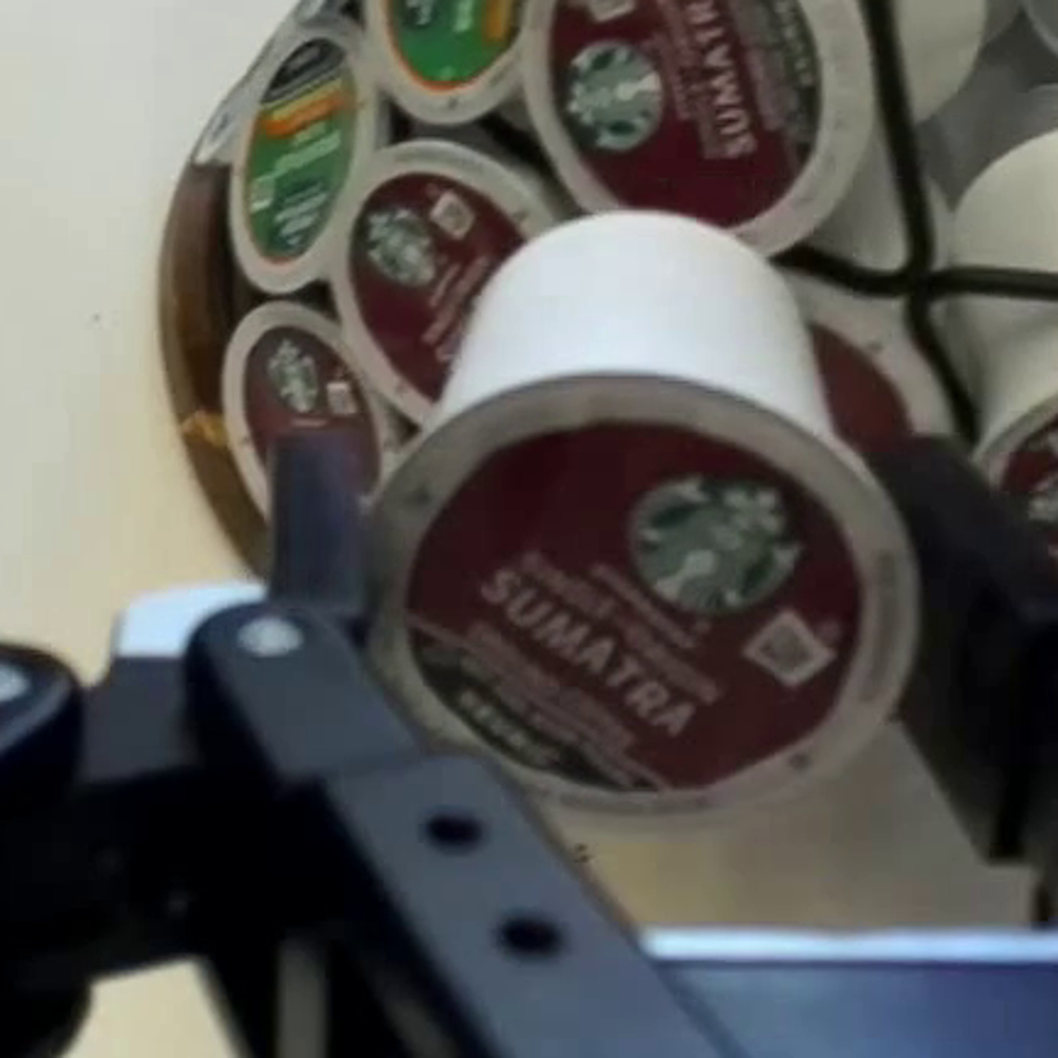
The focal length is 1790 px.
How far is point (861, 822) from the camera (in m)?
0.40
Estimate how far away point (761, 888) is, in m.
0.39
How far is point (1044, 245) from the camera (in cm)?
21.9
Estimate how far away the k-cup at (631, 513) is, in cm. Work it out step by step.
True size ≈ 4.5 cm
Edges: (439, 414), (907, 657)
Size in the image = √((907 − 439)² + (657 − 414)²) = 527 px
Distance = focal length × true size / size in the image = 1790 × 4.5 / 527 = 15.3 cm
